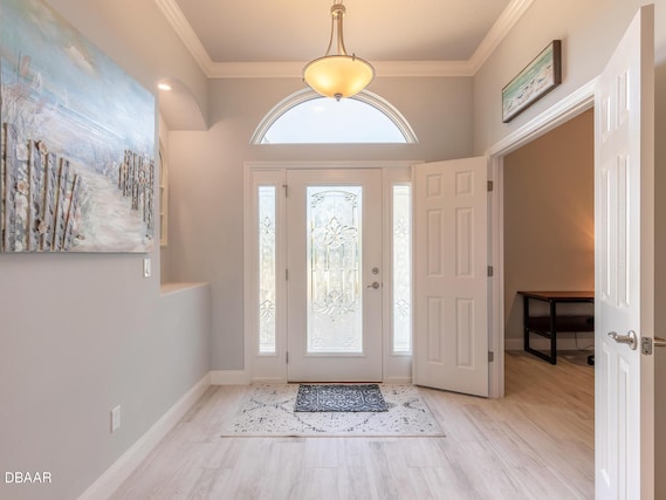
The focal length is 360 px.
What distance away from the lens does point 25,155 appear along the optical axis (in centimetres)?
132

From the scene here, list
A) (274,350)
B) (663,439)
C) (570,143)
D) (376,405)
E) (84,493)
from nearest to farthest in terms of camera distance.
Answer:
1. (663,439)
2. (84,493)
3. (376,405)
4. (274,350)
5. (570,143)

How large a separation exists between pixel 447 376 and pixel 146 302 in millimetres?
2522

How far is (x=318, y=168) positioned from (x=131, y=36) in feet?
5.66

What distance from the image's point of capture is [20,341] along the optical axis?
135 cm

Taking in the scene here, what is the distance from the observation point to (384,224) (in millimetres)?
3415

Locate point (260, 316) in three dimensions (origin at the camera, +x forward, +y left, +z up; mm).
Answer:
(3454, 690, -635)

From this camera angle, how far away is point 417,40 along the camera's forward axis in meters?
2.96

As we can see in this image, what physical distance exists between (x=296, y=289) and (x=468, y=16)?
259cm

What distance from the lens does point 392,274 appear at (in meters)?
3.43

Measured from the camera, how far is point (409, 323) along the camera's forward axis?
11.4ft

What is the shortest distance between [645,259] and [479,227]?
1.88 m

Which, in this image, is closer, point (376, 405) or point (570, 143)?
point (376, 405)

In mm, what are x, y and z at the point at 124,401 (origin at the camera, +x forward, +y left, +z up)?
(2025, 1162, -843)

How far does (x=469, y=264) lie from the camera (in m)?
3.13

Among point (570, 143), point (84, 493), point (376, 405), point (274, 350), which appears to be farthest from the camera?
point (570, 143)

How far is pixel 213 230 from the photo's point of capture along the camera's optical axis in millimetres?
3377

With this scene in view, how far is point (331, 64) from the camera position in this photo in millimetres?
1931

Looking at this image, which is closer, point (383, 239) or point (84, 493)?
point (84, 493)

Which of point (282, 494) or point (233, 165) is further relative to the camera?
point (233, 165)

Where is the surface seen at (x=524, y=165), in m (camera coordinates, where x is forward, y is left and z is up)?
(4.61, -2.43, 1.07)

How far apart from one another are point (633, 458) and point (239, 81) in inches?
144

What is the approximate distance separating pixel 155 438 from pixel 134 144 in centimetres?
182
